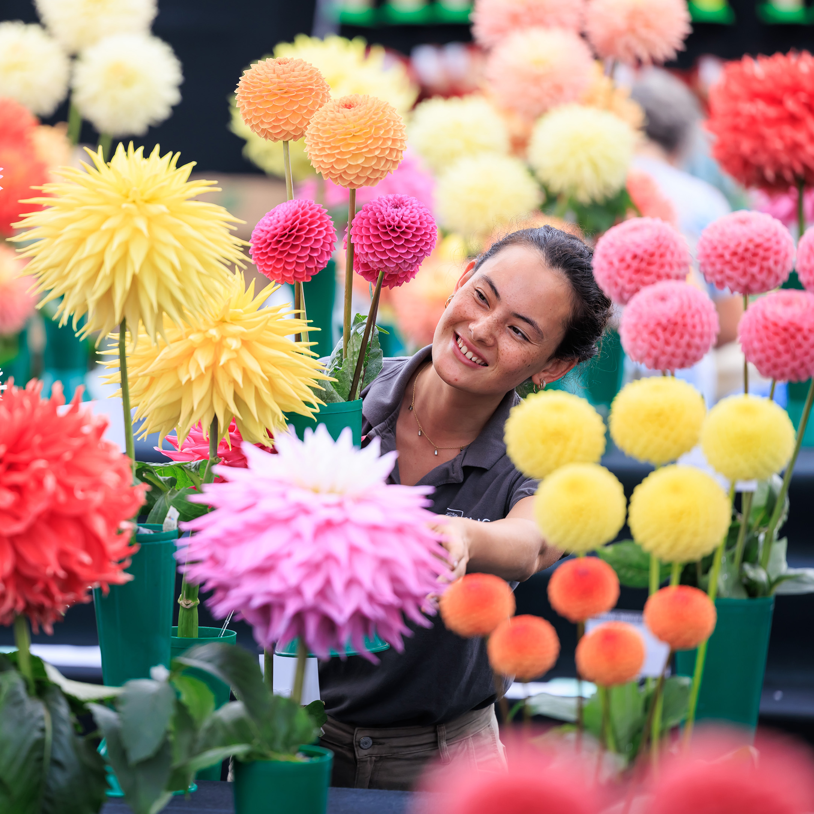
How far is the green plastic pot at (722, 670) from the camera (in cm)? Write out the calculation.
Edge pixels: (725, 597), (725, 721)
Actual span ~ 11.3 cm
Span in pixels = 721 - 597 = 124 px
Focal length ~ 4260 px
Depth = focal length * actual span / span in pixels = 4260 * 11.3 / 124 = 388.2 cm
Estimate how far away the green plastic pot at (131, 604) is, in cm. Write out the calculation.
Edge pixels: (140, 524), (129, 680)
Actual span ~ 14.8 cm
Span in pixels = sqrt((140 - 129)**2 + (680 - 524)**2) = 156 px
Depth = focal length * actual span / span in pixels = 4260 * 14.8 / 156 = 404.2 cm
